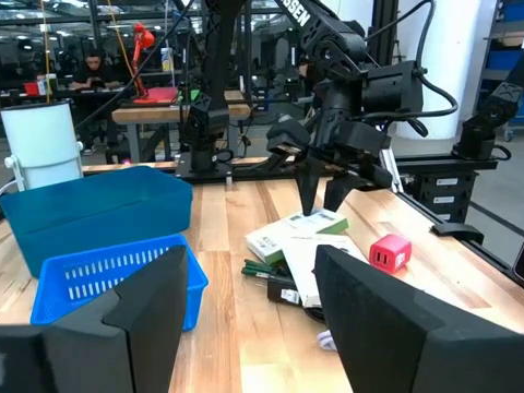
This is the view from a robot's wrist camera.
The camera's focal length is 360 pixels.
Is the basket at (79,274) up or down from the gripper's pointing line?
down
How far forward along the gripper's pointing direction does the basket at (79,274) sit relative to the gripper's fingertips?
242 mm
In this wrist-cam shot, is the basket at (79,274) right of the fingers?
no
